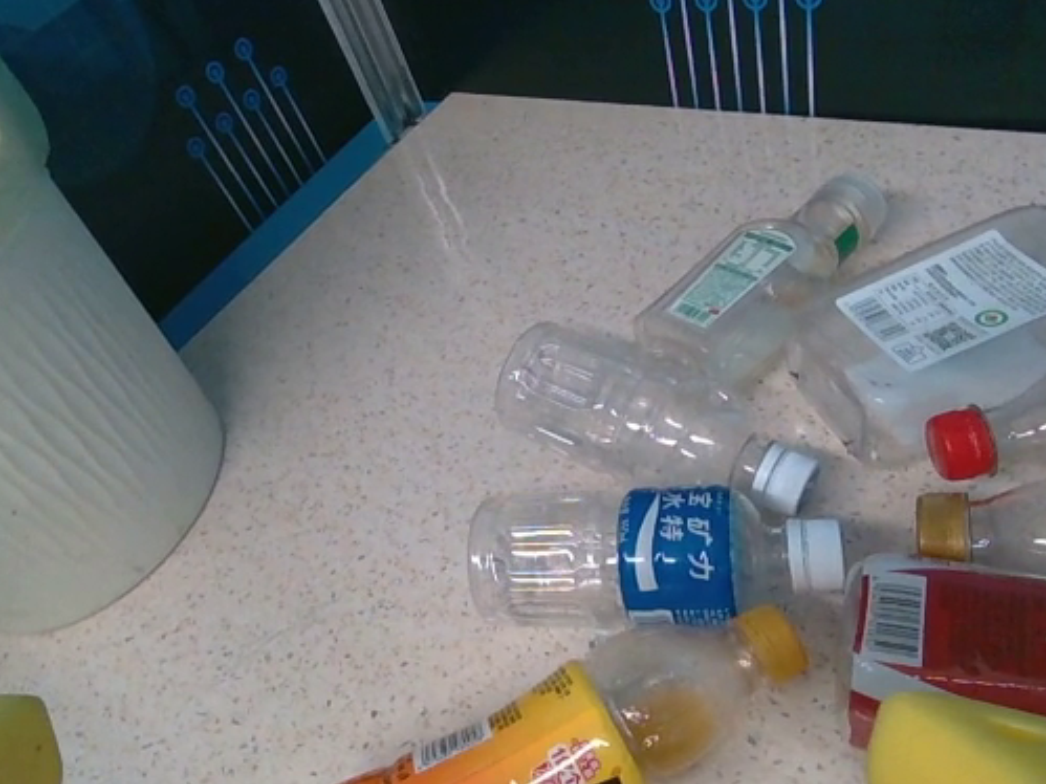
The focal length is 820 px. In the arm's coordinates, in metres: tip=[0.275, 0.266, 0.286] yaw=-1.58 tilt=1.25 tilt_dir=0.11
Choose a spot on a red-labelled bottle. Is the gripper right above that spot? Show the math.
Red-labelled bottle: at (969, 644)
Going straight down, the gripper lands: below the picture
Gap right in the picture: about 0.108 m
Gap up in the picture: about 0.099 m
Picture right, in the arm's axes = (cos(yaw), sin(yaw)) = (cos(-1.58), sin(-1.58)) = (-0.009, -1.000)
Picture up, in the arm's axes = (-sin(yaw), cos(yaw)) = (1.000, -0.009)
Move = gap right * picture right + gap up * picture up = 0.108 * (-0.009, -1.000) + 0.099 * (1.000, -0.009) = (0.098, -0.109) m
New position = tip + move = (0.275, 0.266) + (0.098, -0.109) = (0.373, 0.157) m
Distance to move = sqrt(0.098^2 + (-0.109)^2) = 0.147 m
Lined up (within 0.02 m)? 0.147 >= 0.02, so no
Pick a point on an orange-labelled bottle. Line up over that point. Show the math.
Orange-labelled bottle: at (550, 780)
Going straight down, the gripper lands: below the picture
Gap right in the picture: about -0.042 m
Gap up in the picture: about 0.078 m
Picture right, in the arm's axes = (cos(yaw), sin(yaw)) = (cos(-1.58), sin(-1.58)) = (-0.009, -1.000)
Picture up, in the arm's axes = (-sin(yaw), cos(yaw)) = (1.000, -0.009)
Move = gap right * picture right + gap up * picture up = -0.042 * (-0.009, -1.000) + 0.078 * (1.000, -0.009) = (0.078, 0.041) m
New position = tip + move = (0.275, 0.266) + (0.078, 0.041) = (0.353, 0.307) m
Distance to move = sqrt(0.078^2 + 0.041^2) = 0.088 m
Lined up before moving (within 0.02 m)? 0.088 >= 0.02, so no
